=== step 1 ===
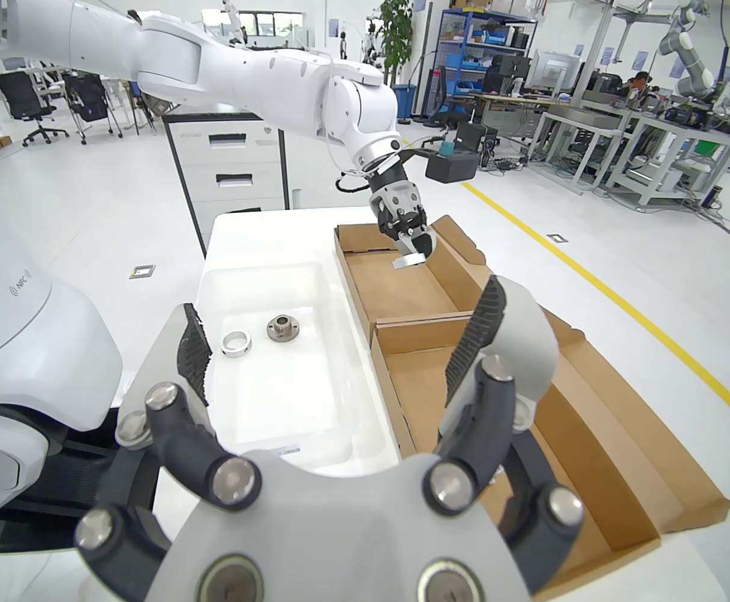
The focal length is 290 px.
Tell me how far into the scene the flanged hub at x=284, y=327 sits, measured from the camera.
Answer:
The flanged hub at x=284, y=327 sits 0.481 m from the camera.
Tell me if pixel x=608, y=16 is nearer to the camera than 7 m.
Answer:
yes
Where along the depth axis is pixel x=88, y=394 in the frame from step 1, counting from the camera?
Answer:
From the lens, pixel x=88, y=394 in the frame from step 1 is about 0.367 m away.
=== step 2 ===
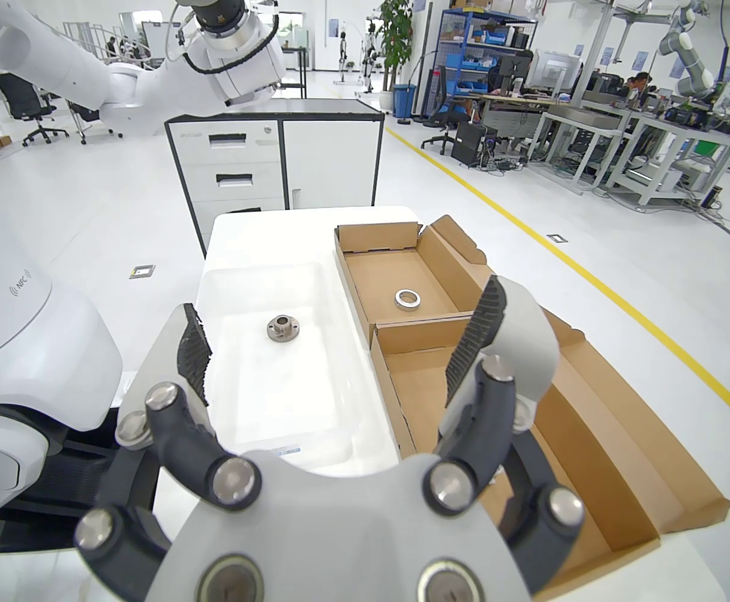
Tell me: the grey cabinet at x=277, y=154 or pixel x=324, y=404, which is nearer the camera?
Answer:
Between the grey cabinet at x=277, y=154 and pixel x=324, y=404, the lens is nearest to pixel x=324, y=404.
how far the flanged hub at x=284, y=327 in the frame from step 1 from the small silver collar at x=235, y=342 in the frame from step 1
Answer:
distance from the flanged hub at x=284, y=327 in the frame from step 1 to the small silver collar at x=235, y=342 in the frame from step 1 is roughly 0.085 m
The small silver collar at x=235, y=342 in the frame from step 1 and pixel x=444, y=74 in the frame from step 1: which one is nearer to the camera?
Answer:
Of the small silver collar at x=235, y=342 in the frame from step 1 and pixel x=444, y=74 in the frame from step 1, the one in front from the camera's view is the small silver collar at x=235, y=342 in the frame from step 1.
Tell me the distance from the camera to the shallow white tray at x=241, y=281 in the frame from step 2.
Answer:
In camera coordinates, the shallow white tray at x=241, y=281 in the frame from step 2 has a depth of 0.494 m.
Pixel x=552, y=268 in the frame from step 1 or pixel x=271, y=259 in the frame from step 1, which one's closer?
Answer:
Looking at pixel x=271, y=259 in the frame from step 1 and pixel x=552, y=268 in the frame from step 1, the camera sits closer to pixel x=271, y=259 in the frame from step 1.
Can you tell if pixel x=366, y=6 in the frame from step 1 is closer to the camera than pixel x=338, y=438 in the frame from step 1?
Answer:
no
